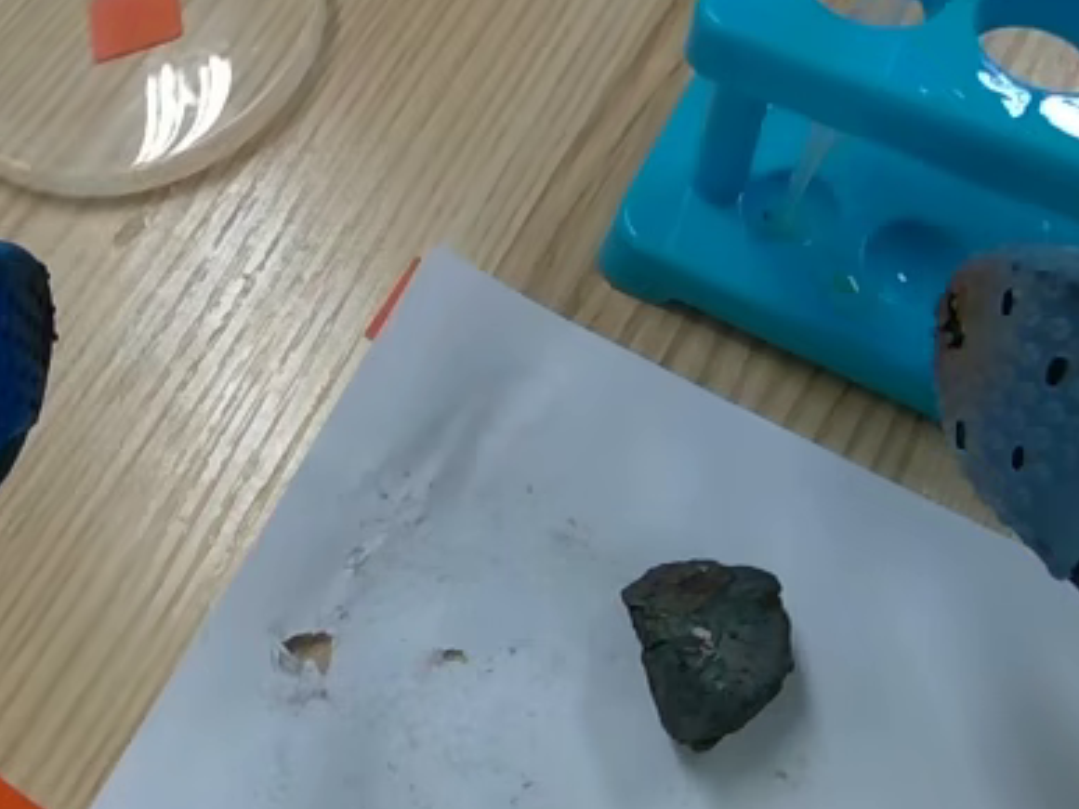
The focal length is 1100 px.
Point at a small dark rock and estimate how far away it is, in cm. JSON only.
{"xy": [709, 648], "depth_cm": 15.8}
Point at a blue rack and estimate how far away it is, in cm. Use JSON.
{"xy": [1002, 132], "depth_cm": 12.7}
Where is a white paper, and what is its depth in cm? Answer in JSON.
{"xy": [611, 799], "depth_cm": 16.6}
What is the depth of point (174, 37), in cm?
24.3
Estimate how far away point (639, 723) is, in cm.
17.0
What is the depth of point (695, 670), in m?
0.157
